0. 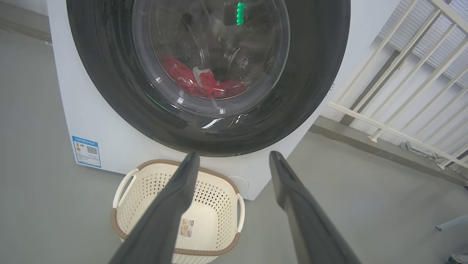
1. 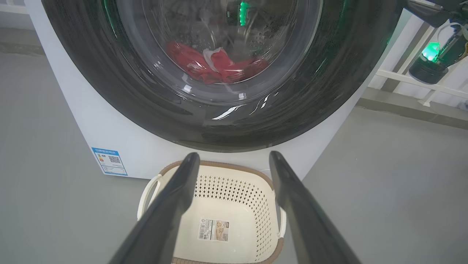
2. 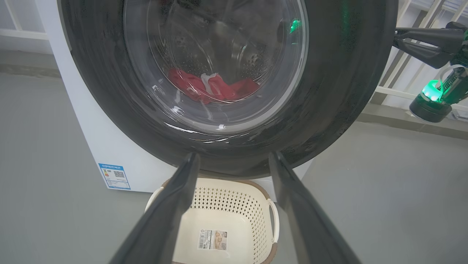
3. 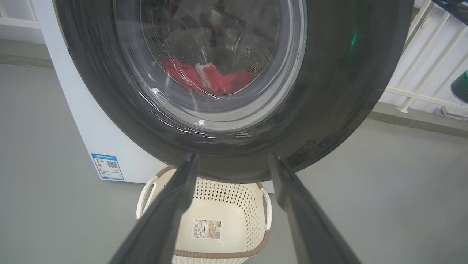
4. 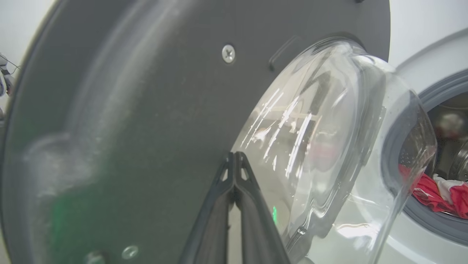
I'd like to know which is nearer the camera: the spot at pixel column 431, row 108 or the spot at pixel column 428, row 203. the spot at pixel column 431, row 108
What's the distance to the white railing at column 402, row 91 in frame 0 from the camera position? 1.37 m
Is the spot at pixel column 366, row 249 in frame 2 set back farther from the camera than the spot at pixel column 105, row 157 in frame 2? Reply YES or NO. YES
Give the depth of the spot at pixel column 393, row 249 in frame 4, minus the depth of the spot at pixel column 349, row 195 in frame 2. -0.34 m
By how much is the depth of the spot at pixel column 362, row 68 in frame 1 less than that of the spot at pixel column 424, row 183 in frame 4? 0.13 m
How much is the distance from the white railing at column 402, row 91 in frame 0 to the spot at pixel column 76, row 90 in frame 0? 1.98 m
